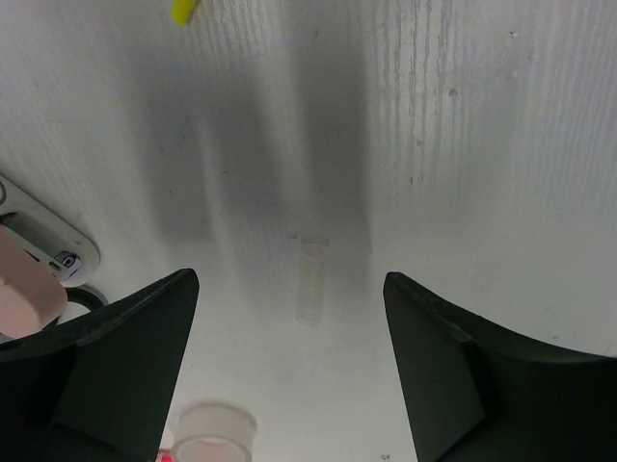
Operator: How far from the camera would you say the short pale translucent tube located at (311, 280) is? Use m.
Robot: From where the picture was taken, the short pale translucent tube located at (311, 280) is about 0.18m away.
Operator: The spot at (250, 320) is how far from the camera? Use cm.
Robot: Looking through the camera, the spot at (250, 320) is about 19cm away.
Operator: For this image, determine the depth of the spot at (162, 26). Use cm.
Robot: The distance between the lens and the spot at (162, 26) is 12cm.
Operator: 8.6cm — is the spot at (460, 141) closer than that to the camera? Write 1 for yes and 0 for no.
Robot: 0
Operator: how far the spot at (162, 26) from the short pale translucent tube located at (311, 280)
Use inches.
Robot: Between the spot at (162, 26) and the short pale translucent tube located at (311, 280), the distance is 5in.
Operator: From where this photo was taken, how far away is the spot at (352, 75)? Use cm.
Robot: Seen from the camera, the spot at (352, 75) lies at a depth of 13cm.
